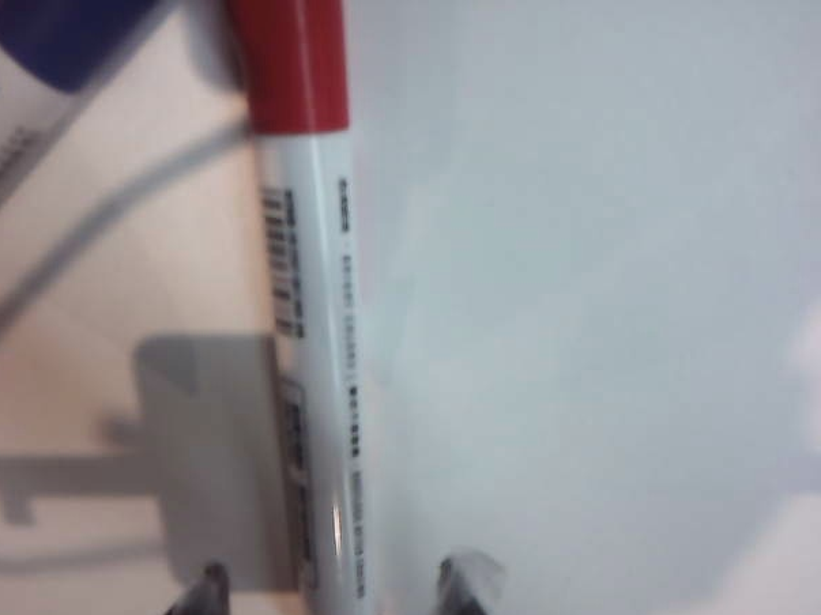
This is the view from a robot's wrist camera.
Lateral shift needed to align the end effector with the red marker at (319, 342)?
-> left 0.5 centimetres
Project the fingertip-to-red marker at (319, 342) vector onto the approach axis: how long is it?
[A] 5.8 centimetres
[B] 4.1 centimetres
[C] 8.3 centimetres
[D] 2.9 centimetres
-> D
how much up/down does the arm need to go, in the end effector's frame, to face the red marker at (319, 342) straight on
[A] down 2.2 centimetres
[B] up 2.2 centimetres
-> B
